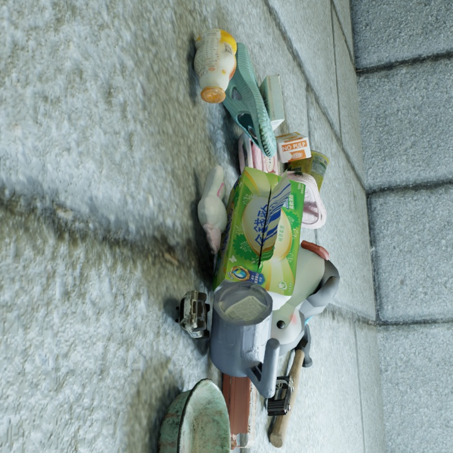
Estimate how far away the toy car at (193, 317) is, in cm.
72.5
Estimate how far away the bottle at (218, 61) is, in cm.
85.3
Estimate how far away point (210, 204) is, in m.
0.803
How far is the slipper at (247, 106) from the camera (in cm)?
97.5
